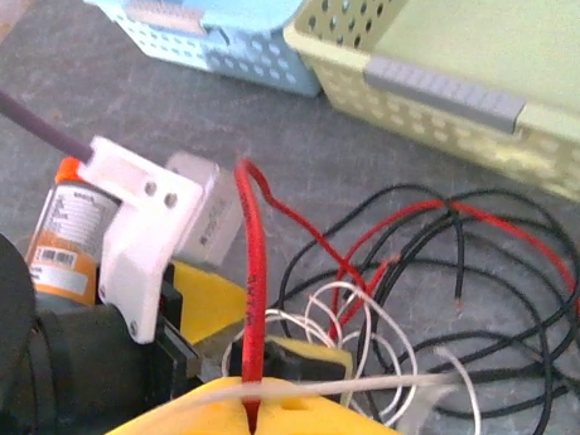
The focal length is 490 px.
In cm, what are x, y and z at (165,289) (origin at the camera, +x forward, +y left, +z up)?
(22.6, 5.8, -3.3)

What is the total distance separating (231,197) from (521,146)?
0.500 ft

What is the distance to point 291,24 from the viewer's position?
0.290 meters

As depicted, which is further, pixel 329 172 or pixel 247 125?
pixel 247 125

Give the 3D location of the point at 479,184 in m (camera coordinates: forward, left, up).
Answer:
(0.300, -0.112, 0.019)

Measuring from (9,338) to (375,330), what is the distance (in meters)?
0.206

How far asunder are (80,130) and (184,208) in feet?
1.003

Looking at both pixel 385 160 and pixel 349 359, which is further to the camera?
pixel 385 160

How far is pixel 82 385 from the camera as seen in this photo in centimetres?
17.9

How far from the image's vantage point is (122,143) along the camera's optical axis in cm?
41.6

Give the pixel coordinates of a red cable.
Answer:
(252,262)

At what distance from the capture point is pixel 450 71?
0.335 m

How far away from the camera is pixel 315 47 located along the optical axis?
276 mm

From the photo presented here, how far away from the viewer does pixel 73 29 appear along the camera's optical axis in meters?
0.518

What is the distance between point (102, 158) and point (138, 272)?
2.04 inches

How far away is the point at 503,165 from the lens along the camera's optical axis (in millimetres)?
286

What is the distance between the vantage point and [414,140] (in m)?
0.326
